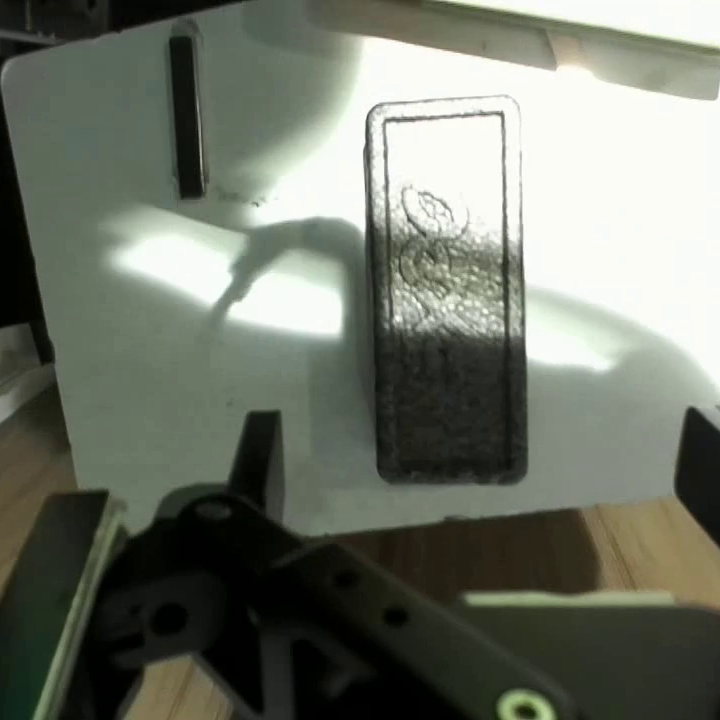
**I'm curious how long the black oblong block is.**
13.1 cm

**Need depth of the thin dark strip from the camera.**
27.5 cm

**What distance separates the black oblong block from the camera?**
25.2 cm

